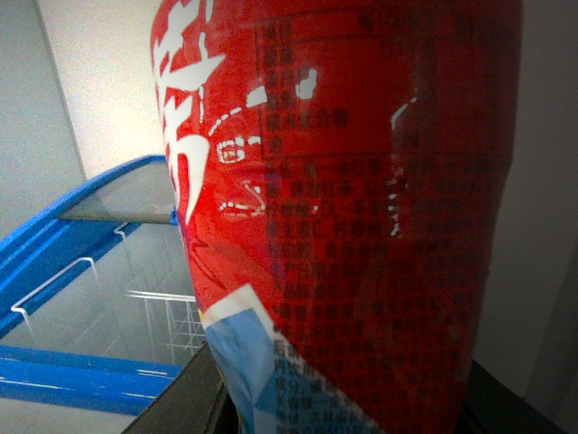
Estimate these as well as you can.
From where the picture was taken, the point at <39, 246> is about 23 inches away.
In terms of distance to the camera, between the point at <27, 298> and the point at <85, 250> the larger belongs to the point at <85, 250>.
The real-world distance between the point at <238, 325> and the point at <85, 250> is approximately 27 inches.
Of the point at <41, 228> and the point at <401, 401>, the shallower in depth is the point at <401, 401>.
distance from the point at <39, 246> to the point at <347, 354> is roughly 26 inches
